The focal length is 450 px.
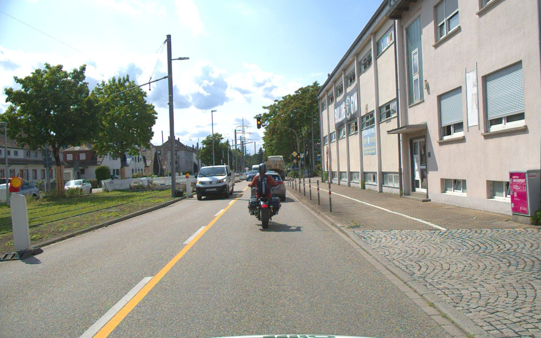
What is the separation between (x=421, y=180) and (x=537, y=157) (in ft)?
26.6

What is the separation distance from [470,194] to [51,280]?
37.6 ft

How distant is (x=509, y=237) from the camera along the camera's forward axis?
8583 mm

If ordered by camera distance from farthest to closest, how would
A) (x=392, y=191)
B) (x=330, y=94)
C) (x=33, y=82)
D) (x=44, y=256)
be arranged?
(x=330, y=94) > (x=33, y=82) > (x=392, y=191) > (x=44, y=256)

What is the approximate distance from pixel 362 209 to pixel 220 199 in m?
12.1

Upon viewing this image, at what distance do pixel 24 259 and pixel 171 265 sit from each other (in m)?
3.32

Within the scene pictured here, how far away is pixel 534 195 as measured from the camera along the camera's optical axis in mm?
9918

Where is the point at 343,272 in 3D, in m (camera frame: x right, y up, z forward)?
(1.02, -1.51, 6.82)

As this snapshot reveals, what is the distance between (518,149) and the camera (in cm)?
1092

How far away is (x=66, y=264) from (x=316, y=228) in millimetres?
5958

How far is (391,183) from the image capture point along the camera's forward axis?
872 inches

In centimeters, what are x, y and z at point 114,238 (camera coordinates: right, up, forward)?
(-396, -170, 1125)

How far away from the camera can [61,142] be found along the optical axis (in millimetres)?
33491

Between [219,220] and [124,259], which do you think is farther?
[219,220]

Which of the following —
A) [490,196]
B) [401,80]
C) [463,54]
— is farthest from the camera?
[401,80]

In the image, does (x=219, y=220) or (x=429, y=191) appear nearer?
(x=219, y=220)

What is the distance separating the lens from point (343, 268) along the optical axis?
694 centimetres

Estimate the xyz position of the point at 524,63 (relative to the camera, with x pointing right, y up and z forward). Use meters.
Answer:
(5.77, 2.26, 10.51)

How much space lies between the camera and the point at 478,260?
7047 millimetres

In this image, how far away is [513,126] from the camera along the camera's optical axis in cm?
1114

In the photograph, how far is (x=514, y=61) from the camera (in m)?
10.9

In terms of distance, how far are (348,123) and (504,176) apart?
67.6 ft

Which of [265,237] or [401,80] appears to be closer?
[265,237]
